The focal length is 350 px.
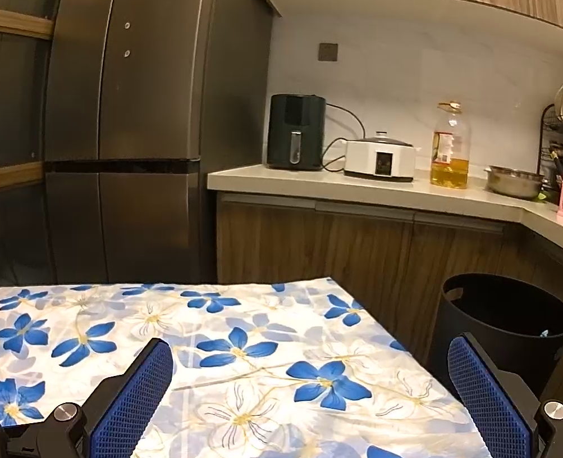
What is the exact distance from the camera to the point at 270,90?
1512 mm

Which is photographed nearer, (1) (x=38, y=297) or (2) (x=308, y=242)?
(1) (x=38, y=297)

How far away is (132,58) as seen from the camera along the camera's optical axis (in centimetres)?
90.8

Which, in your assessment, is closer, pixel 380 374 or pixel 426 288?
pixel 380 374

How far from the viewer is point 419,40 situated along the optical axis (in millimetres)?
1298

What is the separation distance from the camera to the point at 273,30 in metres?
1.442

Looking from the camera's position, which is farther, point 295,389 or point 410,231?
point 410,231

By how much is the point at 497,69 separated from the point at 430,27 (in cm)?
36.8

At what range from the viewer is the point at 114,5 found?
88.1cm

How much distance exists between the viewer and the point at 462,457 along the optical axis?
9.37 inches

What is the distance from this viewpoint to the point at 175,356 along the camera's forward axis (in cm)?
38.9

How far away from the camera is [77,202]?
1087 millimetres

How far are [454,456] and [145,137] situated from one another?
3.423 feet

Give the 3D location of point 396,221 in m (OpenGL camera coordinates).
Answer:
(0.337, 0.025, -0.968)

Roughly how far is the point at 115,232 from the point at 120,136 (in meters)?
0.319

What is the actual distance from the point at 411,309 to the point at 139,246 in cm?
90.3

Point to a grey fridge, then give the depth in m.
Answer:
(136, 113), 0.947 m

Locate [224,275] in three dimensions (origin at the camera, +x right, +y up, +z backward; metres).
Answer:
(-0.197, -0.157, -1.156)
